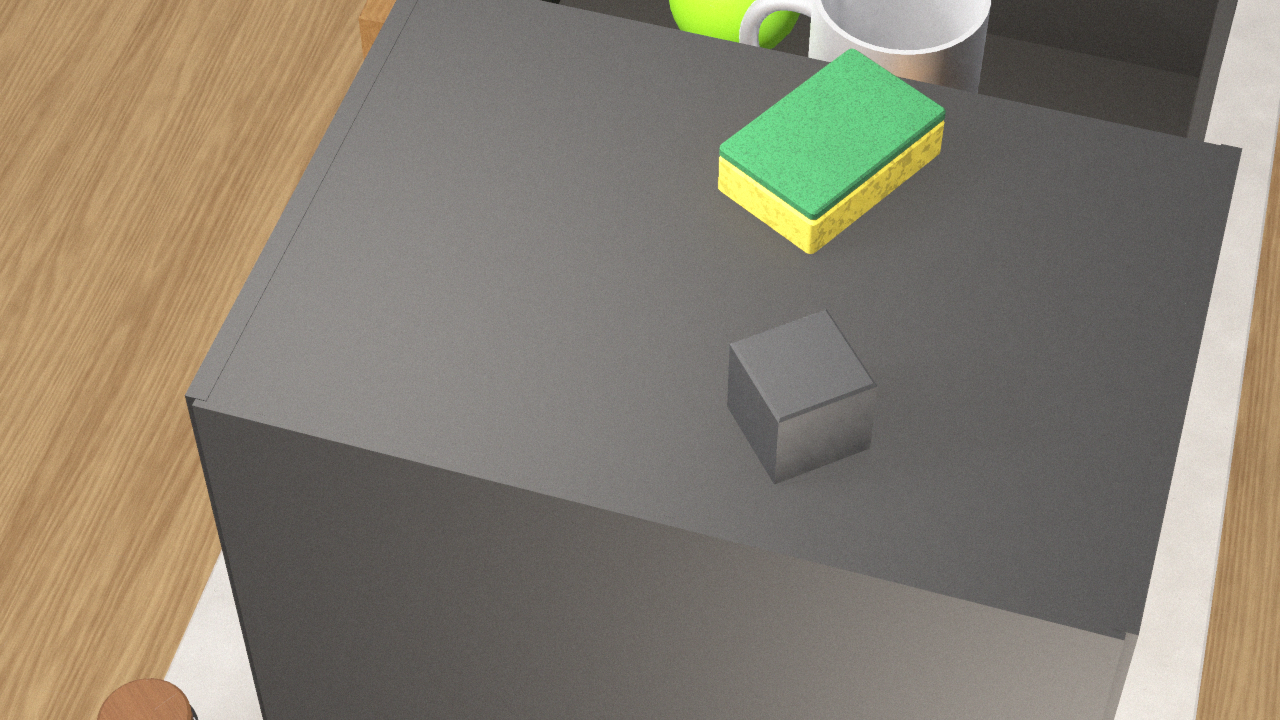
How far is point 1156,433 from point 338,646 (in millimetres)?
386

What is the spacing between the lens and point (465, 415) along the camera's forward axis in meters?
1.003

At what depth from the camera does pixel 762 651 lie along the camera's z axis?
1019 mm

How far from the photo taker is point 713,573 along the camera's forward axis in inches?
38.79

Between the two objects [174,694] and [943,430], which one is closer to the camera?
[943,430]

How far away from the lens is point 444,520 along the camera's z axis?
1.016 meters

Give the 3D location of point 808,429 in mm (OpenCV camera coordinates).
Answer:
(66, 27, 960)

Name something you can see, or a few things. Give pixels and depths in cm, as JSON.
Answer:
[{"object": "block", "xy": [801, 396], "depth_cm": 95.4}]

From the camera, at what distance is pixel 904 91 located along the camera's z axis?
107.8 centimetres

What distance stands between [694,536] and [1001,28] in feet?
1.555

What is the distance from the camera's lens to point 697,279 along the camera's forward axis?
104.8 centimetres

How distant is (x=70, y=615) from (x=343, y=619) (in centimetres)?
170.5

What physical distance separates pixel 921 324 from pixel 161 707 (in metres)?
0.622

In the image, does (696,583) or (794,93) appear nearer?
(696,583)

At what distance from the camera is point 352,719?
1.178m

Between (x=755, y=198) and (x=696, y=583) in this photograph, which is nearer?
(x=696, y=583)

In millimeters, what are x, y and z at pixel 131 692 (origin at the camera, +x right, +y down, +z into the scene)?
(-303, 198, 1459)

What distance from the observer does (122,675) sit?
8.788 feet
